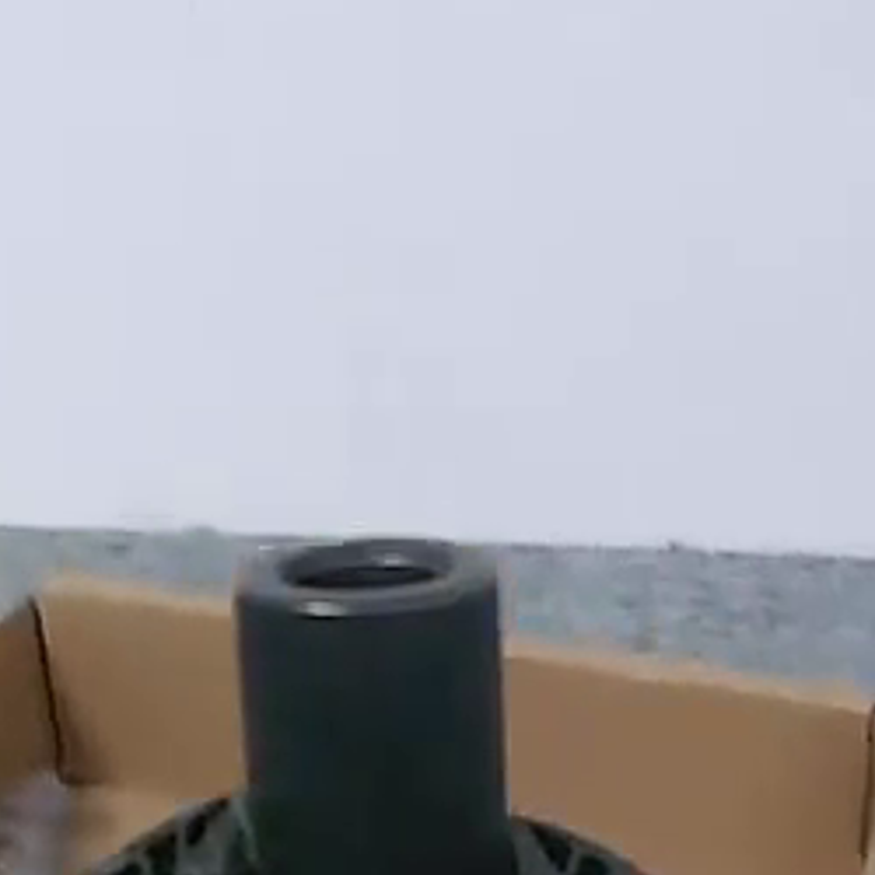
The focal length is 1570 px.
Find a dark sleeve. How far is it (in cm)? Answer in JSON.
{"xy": [369, 722], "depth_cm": 10.4}
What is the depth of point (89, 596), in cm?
28.4
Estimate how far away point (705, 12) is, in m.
0.325
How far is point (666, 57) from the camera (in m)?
0.331
